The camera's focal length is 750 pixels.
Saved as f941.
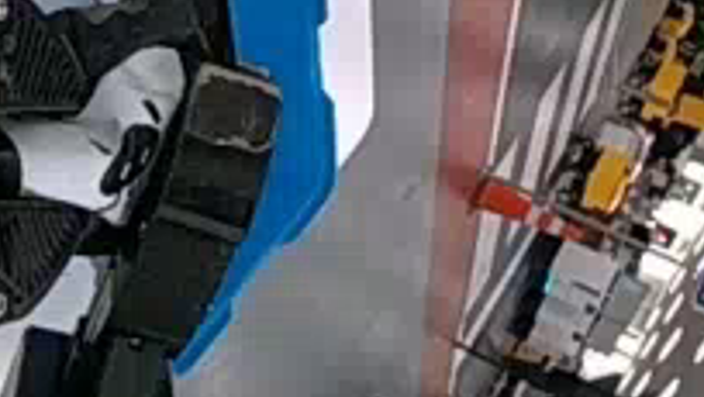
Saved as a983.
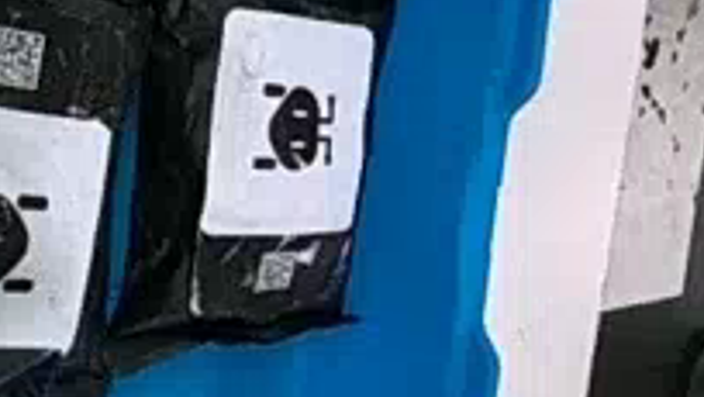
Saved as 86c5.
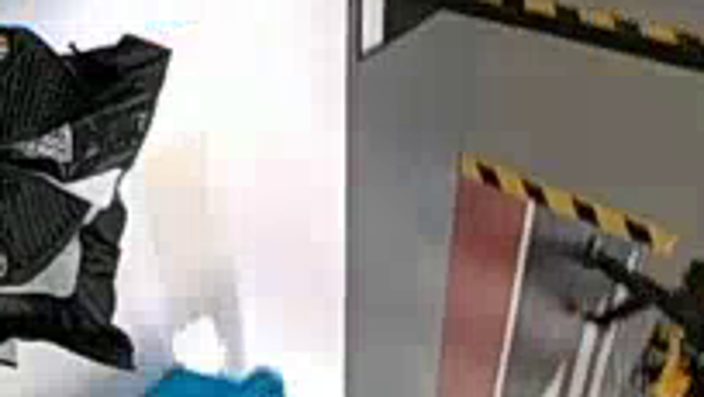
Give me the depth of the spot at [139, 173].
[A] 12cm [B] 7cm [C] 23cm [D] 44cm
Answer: D
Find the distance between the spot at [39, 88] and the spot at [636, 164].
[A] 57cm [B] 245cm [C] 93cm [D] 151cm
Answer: B
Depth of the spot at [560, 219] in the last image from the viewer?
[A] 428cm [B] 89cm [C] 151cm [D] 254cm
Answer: A
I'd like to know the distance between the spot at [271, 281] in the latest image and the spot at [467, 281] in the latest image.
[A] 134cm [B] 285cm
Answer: B
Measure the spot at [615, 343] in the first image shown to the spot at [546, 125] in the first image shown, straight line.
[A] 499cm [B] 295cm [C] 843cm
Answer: B
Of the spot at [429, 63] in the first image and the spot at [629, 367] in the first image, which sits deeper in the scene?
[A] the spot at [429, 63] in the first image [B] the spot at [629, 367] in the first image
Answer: B
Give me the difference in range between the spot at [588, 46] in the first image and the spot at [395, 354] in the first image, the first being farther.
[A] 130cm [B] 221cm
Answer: A
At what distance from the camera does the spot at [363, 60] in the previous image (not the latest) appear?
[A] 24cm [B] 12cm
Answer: A
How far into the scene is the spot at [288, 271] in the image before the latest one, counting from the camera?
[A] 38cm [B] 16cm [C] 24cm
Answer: C
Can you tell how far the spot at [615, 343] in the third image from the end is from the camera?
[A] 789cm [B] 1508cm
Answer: A
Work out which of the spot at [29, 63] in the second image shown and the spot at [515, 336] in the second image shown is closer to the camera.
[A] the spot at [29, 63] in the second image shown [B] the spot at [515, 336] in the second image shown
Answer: A
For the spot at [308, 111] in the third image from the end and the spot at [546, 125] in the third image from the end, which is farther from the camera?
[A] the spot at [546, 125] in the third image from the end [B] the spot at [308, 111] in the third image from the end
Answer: A
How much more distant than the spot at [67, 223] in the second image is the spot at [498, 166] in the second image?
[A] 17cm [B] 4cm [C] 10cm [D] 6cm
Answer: B
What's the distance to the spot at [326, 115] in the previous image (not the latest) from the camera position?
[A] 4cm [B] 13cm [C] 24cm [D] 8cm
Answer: C
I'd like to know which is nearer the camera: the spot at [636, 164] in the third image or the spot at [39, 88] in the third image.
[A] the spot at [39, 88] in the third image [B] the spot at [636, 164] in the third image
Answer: A
